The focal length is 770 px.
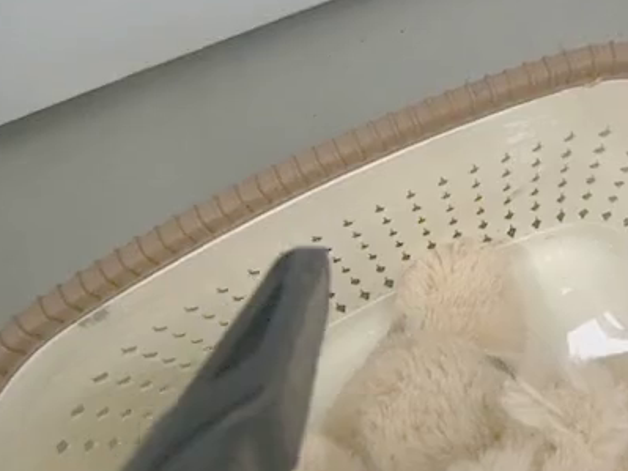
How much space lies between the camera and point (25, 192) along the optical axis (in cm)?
44.4

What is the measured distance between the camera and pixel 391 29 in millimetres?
413

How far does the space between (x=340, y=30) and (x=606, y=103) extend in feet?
0.659

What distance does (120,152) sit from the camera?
1.425 feet

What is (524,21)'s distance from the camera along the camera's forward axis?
400 millimetres

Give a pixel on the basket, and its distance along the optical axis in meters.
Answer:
(507,87), 0.238 meters

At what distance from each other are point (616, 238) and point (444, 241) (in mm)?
87

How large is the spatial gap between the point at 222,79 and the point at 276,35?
0.120 ft

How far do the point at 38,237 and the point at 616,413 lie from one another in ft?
1.053

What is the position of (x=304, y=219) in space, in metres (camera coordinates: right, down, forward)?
(-0.003, -0.005, 0.270)

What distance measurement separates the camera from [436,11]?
1.349 feet

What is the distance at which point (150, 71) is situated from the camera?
0.438 m

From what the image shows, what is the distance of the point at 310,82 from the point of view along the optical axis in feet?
1.369

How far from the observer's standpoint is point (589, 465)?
20.9 centimetres

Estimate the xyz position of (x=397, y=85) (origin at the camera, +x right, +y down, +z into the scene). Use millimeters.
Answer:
(43, -78, 406)
